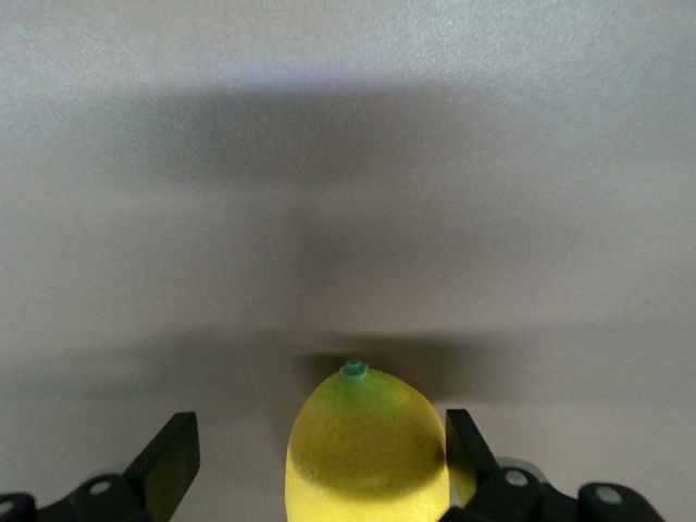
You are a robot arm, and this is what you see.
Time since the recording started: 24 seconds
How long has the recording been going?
It has been going for 24 seconds.

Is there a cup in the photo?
No, there isn't.

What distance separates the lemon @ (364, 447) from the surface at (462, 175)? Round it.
around 9 cm

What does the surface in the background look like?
Plain, greyish and slightly shiny

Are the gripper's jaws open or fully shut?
Open

